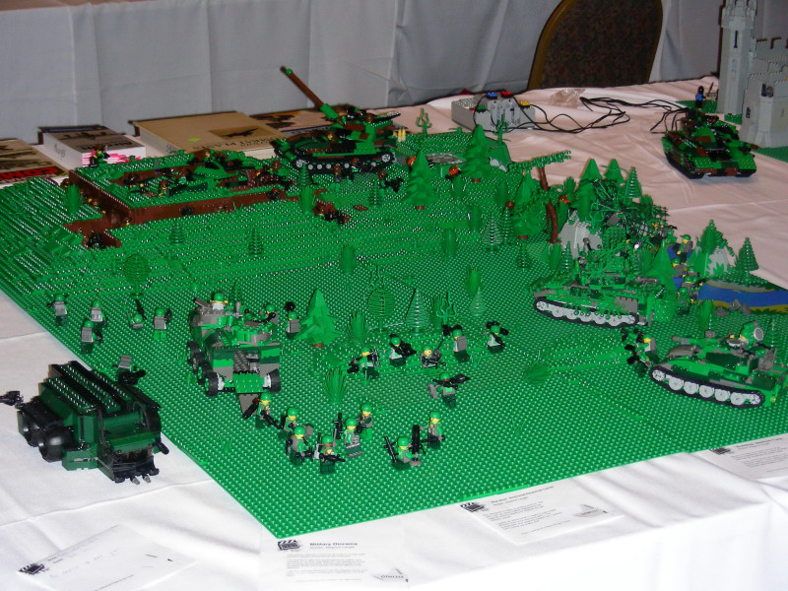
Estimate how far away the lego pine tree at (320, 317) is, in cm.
231.7
